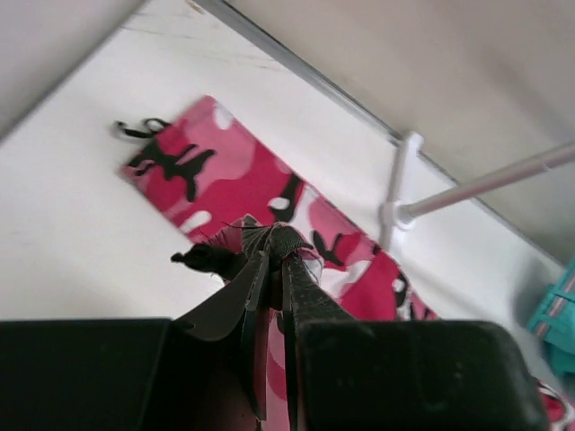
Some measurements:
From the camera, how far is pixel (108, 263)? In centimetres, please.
approx. 41.4 cm

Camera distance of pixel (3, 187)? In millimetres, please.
approx. 392 mm

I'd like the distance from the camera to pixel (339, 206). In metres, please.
approx. 0.585 m

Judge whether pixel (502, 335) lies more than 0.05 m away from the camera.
no

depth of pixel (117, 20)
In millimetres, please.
approx. 517 mm

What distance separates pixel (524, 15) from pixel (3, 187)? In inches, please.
approx. 27.2 in

